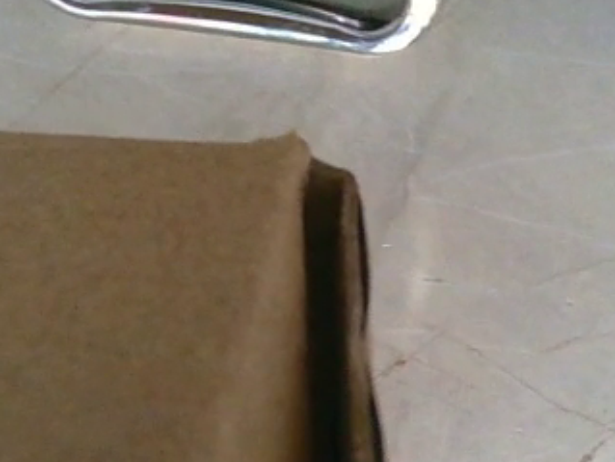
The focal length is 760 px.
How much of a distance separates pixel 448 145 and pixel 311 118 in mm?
35

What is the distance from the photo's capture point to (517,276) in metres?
0.188

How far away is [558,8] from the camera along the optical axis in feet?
0.590

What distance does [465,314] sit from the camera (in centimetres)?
19.1

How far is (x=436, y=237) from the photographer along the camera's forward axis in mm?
190

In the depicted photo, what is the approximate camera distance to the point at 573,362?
0.188 meters

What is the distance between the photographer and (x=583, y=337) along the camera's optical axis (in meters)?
0.187

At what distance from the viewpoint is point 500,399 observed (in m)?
0.192

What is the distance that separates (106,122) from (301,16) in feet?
0.195

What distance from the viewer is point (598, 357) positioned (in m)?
0.186

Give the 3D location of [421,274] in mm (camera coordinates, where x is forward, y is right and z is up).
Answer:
(192, 29, -11)

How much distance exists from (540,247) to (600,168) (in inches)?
0.91

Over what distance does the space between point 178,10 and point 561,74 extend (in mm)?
93

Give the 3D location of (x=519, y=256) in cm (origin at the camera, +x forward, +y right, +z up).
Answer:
(18.7, 5.2, -0.7)
